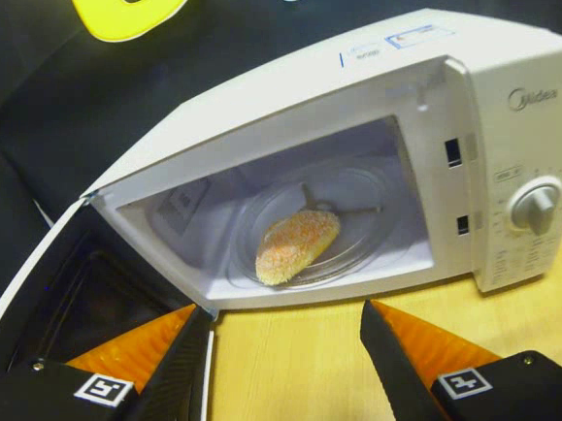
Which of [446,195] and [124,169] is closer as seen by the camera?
[446,195]

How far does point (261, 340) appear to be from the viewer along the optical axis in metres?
0.328

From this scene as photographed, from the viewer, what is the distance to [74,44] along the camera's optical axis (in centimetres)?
47.4

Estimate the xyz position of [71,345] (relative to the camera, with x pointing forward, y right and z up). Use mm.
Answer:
(178, -160, -125)

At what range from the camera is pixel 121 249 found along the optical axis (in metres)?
0.281

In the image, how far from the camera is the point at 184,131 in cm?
26.8

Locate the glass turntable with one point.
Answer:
[364, 213]

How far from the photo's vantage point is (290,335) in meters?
0.319

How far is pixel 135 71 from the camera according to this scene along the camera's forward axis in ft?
1.697

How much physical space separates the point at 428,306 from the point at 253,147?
24.0 centimetres

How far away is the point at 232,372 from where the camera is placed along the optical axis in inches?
11.99

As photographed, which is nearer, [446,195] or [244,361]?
[446,195]

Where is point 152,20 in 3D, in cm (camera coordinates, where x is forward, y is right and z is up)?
(42.3, -23.3, 38.0)

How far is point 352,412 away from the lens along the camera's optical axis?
21.7 cm

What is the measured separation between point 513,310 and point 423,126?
0.716 feet

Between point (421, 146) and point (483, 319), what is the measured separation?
19.8cm

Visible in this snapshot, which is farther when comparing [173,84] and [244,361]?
[173,84]

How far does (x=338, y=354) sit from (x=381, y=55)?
0.301 meters
